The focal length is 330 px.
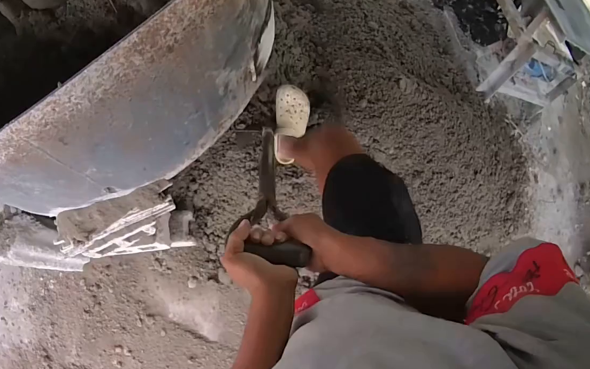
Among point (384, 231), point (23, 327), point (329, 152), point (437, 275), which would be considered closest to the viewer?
point (437, 275)

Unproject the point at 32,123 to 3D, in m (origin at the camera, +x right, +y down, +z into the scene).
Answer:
(-0.396, -0.109, 0.383)

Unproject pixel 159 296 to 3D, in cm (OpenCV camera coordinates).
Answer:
(-55.1, 46.5, 122.2)

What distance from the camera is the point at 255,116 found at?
1.114m

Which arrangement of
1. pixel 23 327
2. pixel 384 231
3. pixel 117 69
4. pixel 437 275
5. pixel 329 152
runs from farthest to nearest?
pixel 23 327 > pixel 329 152 > pixel 384 231 > pixel 117 69 > pixel 437 275

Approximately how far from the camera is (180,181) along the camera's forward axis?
1197mm

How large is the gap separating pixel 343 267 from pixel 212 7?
473 millimetres

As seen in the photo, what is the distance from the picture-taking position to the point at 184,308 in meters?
1.210

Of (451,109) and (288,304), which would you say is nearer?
(288,304)

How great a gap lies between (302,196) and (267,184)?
56.4cm

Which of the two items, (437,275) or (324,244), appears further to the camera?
(324,244)

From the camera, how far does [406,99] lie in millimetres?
1041

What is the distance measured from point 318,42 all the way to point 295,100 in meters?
0.374

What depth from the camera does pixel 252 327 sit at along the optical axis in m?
0.379

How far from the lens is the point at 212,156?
3.775 ft

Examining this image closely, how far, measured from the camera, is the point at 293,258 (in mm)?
427

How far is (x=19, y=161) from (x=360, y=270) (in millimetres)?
599

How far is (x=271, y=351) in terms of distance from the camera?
37.8 cm

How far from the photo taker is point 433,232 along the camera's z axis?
3.900ft

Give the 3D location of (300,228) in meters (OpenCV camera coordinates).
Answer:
(0.008, 0.060, 0.451)

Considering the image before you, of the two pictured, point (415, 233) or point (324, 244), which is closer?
point (324, 244)

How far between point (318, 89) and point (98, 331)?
1370 mm

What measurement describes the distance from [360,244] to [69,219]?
789 mm
